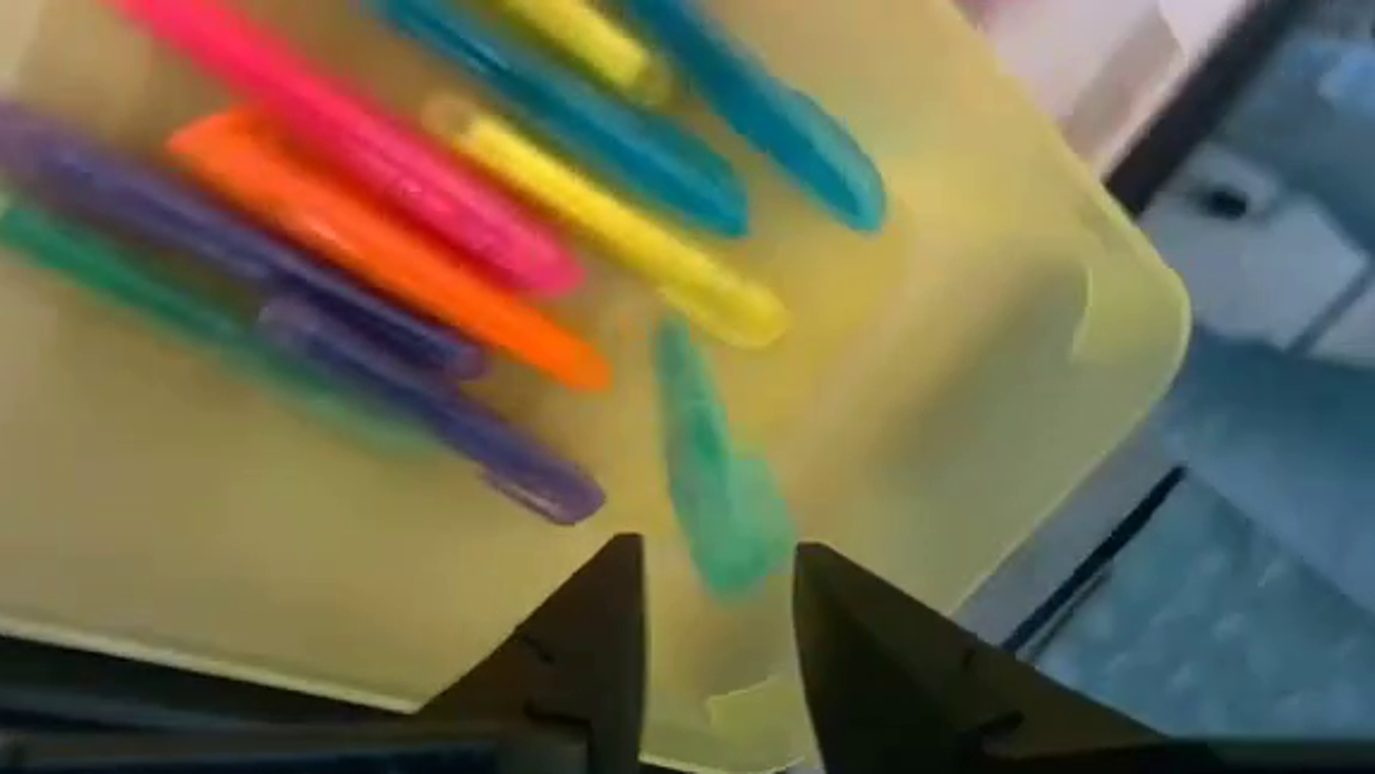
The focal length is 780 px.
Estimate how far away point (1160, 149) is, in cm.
19.6
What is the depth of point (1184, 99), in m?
0.19
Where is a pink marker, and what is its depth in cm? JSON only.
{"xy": [334, 123], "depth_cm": 12.9}
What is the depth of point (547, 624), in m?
0.08
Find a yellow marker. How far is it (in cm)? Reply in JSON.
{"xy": [729, 303], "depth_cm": 16.7}
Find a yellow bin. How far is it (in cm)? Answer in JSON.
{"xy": [132, 516], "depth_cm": 16.0}
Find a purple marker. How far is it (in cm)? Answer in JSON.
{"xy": [46, 159], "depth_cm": 12.1}
